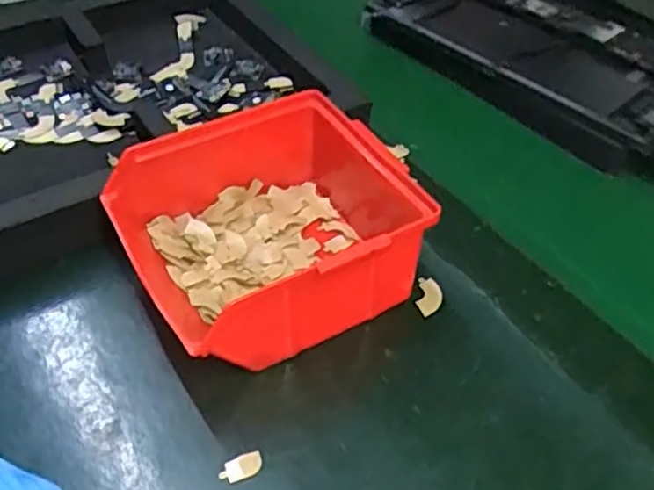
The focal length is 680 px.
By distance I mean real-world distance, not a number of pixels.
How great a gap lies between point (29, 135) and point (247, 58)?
0.516ft

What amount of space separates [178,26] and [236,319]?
0.29 metres

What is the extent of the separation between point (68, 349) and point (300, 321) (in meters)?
0.12

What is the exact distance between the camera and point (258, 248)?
1.231 feet

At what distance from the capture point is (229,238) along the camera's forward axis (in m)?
0.37

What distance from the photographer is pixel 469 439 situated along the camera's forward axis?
310mm

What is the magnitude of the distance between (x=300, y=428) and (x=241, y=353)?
4.4 cm

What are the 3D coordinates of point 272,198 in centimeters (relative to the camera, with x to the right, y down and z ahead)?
(-3.2, -2.7, 40.2)

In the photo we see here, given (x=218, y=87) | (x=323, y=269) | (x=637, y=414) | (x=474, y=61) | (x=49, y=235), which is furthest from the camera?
(x=474, y=61)

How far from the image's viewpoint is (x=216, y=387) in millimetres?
325

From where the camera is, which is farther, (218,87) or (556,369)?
(218,87)

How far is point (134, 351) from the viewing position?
335 millimetres

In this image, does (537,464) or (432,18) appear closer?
(537,464)

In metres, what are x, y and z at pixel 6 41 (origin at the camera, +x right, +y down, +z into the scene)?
(-0.223, -0.142, 0.476)

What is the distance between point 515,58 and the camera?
52.5 centimetres

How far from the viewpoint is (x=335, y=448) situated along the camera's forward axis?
0.991 ft

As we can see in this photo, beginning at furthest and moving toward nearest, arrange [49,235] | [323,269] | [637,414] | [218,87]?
[218,87] → [49,235] → [637,414] → [323,269]

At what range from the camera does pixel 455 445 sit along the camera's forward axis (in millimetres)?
307

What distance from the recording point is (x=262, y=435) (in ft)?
1.01

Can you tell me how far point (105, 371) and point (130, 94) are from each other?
0.694 ft

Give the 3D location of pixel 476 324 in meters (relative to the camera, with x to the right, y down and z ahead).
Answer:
(0.078, 0.042, 0.357)

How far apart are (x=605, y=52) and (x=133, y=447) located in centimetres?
44.3
